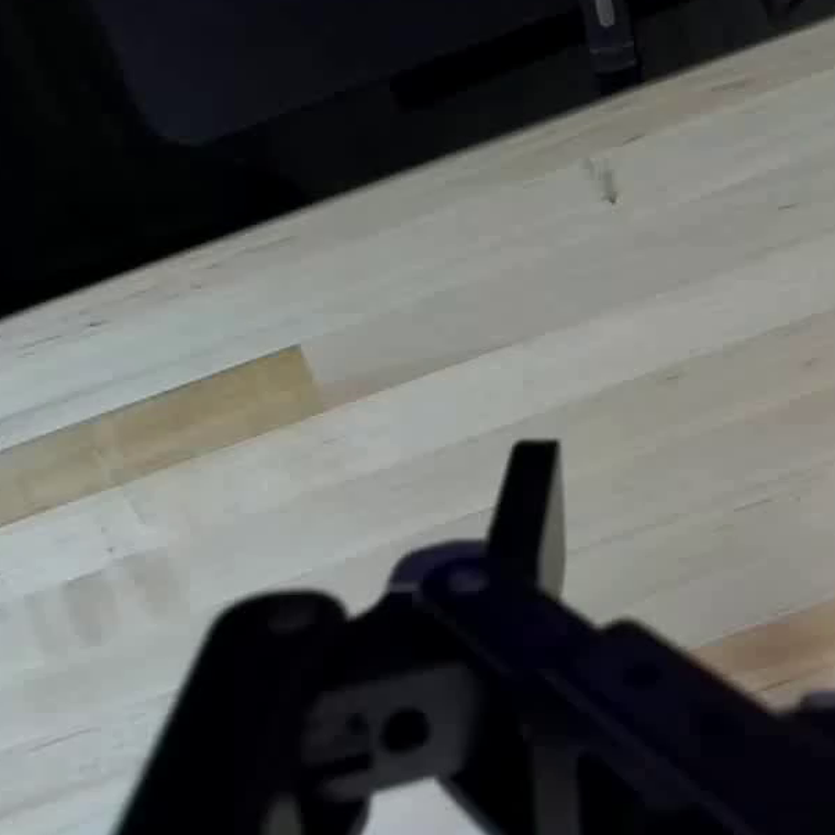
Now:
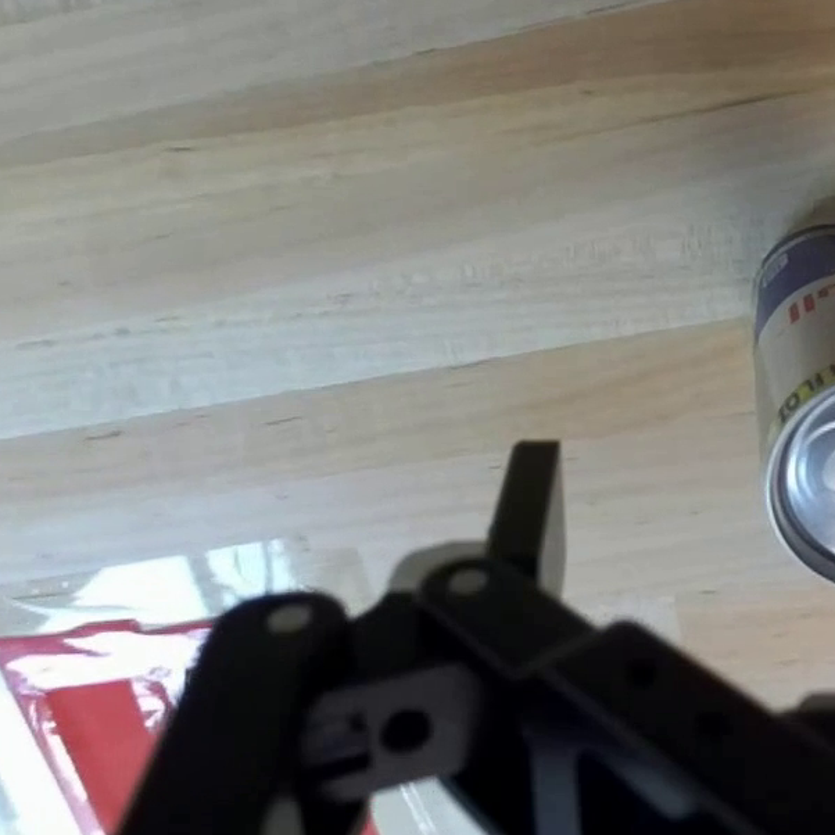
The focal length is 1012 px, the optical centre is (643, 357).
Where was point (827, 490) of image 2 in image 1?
out of view
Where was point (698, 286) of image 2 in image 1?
hidden
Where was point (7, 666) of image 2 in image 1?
out of view
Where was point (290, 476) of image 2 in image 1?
out of view
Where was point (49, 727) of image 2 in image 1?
out of view
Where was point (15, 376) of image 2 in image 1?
out of view
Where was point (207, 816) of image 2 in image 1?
on the gripper
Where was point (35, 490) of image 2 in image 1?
out of view
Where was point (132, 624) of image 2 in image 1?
out of view
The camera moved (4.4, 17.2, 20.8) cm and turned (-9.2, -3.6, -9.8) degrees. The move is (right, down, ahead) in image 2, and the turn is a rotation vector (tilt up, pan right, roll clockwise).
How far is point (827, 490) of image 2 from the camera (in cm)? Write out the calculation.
Same point in image 1: out of view, so can't triangulate
Estimated depth ≈ 20.6 cm
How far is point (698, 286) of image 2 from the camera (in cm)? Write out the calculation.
Same point in image 1: hidden, so can't triangulate
Estimated depth ≈ 33.3 cm
